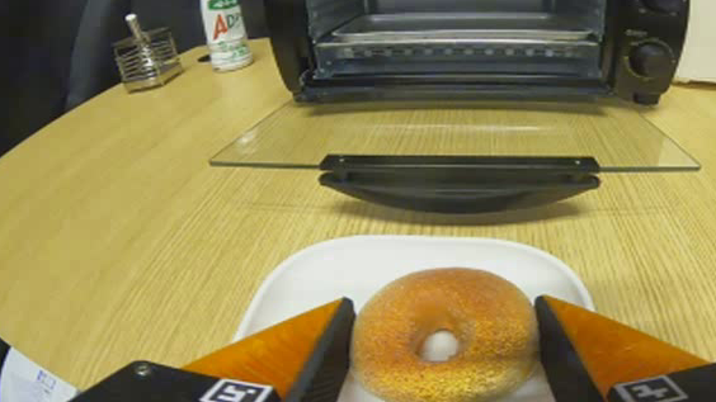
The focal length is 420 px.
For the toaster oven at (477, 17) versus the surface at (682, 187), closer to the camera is the surface at (682, 187).
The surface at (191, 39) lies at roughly 96 cm from the camera.
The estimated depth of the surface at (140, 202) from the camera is 30 cm.
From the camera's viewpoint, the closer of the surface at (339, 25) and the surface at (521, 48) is the surface at (521, 48).
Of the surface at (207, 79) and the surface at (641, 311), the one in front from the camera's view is the surface at (641, 311).
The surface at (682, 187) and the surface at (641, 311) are 14 cm apart.
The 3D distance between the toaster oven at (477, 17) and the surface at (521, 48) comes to 14 cm.
